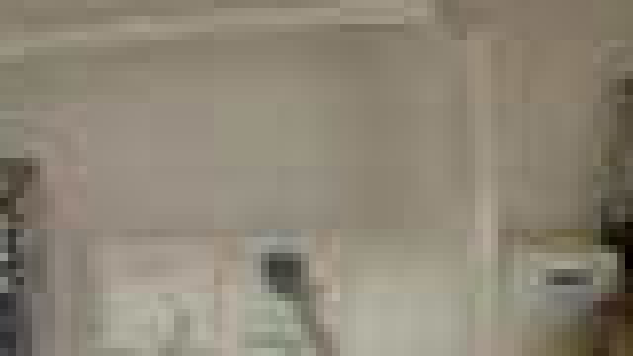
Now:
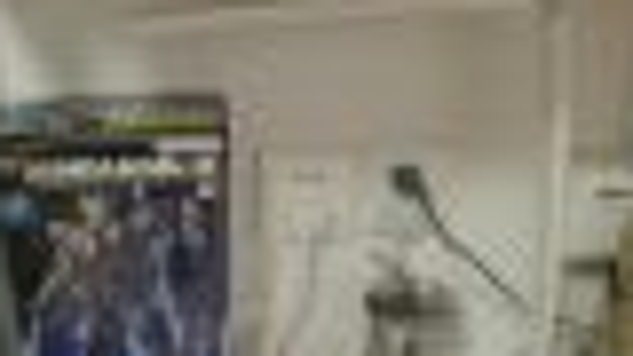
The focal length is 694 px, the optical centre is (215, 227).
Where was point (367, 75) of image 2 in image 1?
[223, 133]
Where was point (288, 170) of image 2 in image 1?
[124, 260]
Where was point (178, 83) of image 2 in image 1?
out of view
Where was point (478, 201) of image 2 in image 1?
[385, 300]
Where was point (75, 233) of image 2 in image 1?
out of view
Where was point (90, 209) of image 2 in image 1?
out of view
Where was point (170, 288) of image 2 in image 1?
out of view
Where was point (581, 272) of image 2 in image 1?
out of view
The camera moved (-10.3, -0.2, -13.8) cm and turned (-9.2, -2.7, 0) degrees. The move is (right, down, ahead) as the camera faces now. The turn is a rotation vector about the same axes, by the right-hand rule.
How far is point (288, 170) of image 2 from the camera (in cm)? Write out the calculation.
Match in image 1: (124, 260)
Lens distortion: small
With the camera's turn undone = (124, 260) rotated by (9.2, 2.7, 0) degrees = (157, 148)
Disparity in x = 157 − 288 = -131 px
Pixels from centre = 157 − 215 = -58 px
Depth = (focal length × move right − pixels from centre × move ahead) ÷ disparity = (694 × (-10.3) − (-58) × (-13.8)) ÷ (-131) = (-7148.2 − 800.4) ÷ (-131) = -7948.6 ÷ (-131) = 60.7 cm
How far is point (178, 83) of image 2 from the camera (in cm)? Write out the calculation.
Match in image 1: out of view, so can't triangulate
Depth by eye ≈ 57.3 cm
